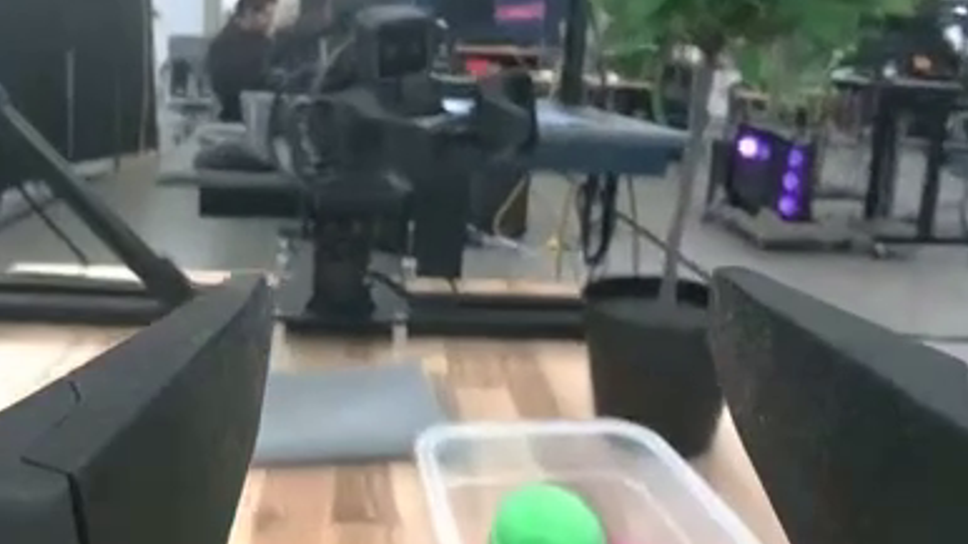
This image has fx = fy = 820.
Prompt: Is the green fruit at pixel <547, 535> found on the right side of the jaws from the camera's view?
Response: yep

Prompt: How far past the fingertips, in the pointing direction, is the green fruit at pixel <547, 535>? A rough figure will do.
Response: about 16 cm

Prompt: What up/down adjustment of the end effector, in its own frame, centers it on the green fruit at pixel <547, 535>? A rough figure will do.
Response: 21 cm down

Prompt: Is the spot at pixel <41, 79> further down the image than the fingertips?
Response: nope

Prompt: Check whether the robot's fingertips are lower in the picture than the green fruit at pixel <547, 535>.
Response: nope

